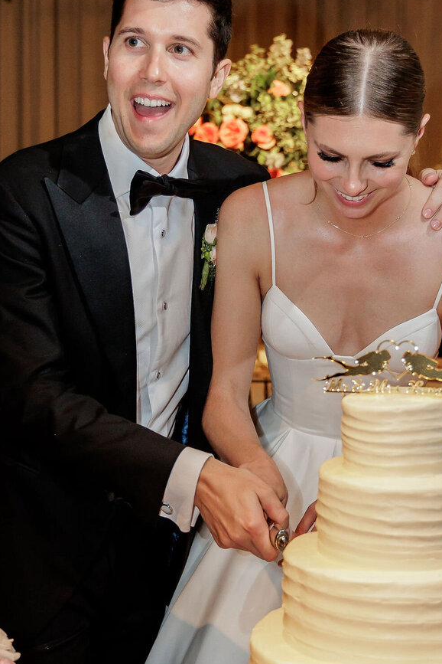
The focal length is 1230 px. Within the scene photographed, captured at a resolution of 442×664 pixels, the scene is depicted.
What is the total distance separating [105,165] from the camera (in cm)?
229

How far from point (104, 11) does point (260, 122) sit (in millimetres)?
8071

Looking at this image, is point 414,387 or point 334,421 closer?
point 414,387

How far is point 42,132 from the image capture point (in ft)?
42.2

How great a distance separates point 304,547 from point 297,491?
1062mm

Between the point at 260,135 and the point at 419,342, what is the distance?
9.43ft

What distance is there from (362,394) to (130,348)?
976 millimetres

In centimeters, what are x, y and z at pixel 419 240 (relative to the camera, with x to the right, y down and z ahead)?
(35, -16, 220)

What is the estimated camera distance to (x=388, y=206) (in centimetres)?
219

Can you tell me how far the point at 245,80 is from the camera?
5.04 meters

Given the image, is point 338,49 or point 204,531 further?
point 204,531

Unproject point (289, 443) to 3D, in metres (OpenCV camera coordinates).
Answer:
(0.14, 0.22, 2.46)

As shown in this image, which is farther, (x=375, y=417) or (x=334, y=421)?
(x=334, y=421)

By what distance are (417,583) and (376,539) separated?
0.20 feet

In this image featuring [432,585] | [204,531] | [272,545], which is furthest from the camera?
[204,531]

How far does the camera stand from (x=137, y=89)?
214 centimetres

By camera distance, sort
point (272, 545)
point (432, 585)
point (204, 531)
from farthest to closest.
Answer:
1. point (204, 531)
2. point (272, 545)
3. point (432, 585)

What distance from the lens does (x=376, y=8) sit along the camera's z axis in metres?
11.7

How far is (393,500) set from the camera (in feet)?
4.08

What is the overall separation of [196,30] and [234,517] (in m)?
0.85

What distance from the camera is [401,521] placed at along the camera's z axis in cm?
124

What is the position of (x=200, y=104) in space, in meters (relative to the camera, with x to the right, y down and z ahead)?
(-0.04, -0.40, 2.21)

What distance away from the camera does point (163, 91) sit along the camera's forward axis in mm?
2133
